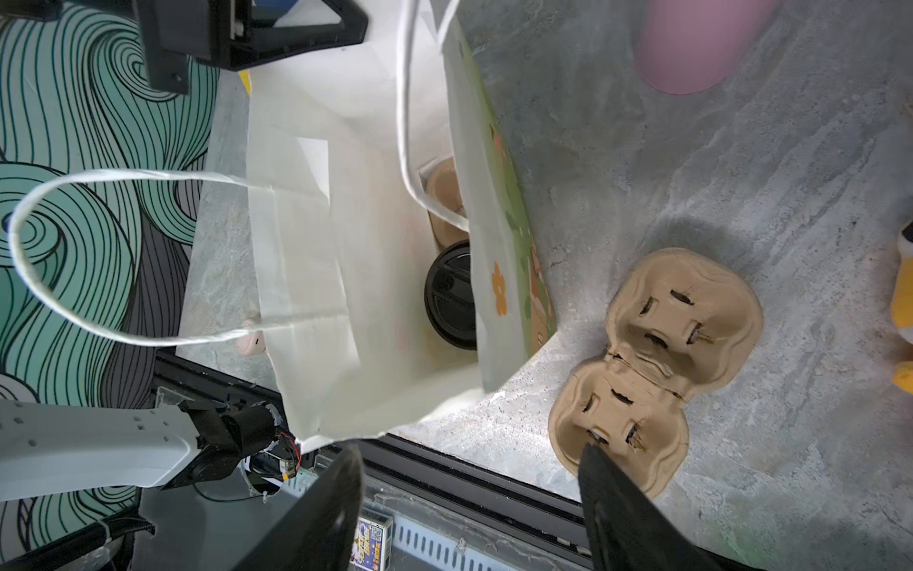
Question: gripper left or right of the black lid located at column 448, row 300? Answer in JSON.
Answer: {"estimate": "right"}

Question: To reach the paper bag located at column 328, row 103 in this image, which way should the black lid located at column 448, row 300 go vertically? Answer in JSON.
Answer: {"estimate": "up"}

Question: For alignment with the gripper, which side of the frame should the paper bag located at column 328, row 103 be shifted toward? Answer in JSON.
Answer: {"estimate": "right"}

